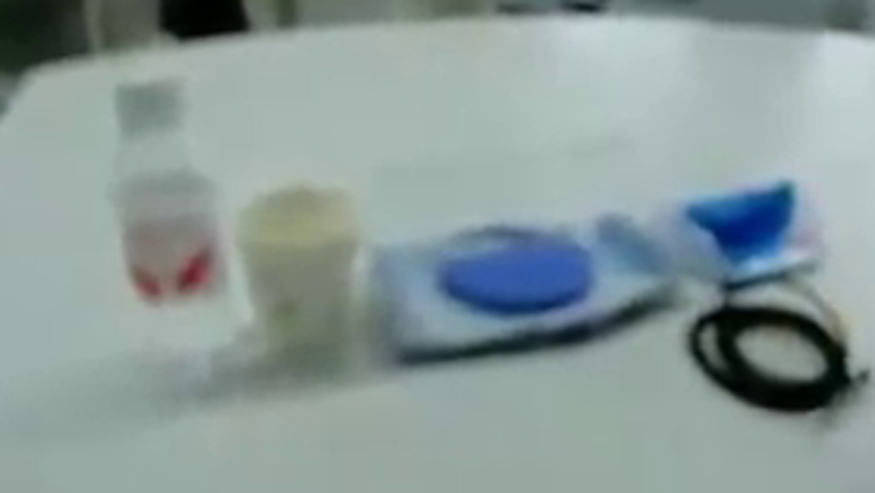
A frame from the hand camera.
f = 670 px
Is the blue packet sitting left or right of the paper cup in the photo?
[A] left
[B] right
[B] right

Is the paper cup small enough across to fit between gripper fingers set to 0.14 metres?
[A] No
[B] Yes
[B] Yes

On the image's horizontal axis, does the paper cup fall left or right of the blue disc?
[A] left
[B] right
[A] left

